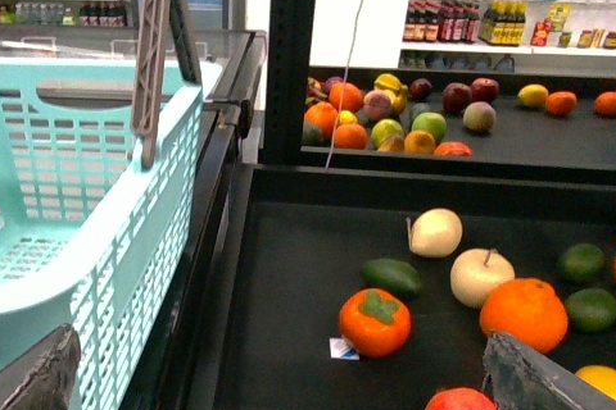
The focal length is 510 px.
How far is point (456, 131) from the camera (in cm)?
138.5
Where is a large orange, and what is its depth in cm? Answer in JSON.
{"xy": [525, 313], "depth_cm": 61.8}
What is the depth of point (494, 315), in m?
0.645
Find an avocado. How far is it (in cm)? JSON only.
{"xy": [390, 277], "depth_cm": 71.7}
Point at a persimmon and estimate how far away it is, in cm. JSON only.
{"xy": [376, 323], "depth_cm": 61.3}
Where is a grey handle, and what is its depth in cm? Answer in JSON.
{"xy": [153, 40], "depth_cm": 25.5}
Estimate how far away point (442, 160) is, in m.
1.027
